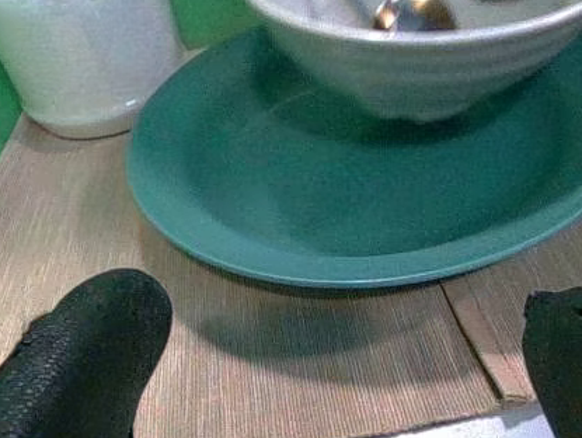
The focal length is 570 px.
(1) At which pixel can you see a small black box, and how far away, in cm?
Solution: no small black box in view
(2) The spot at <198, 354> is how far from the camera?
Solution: 21.7 cm
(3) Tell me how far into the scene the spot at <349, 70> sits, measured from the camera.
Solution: 21.6 cm
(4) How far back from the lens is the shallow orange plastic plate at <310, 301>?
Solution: can't see any shallow orange plastic plate
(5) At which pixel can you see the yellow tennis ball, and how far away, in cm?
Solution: yellow tennis ball not found
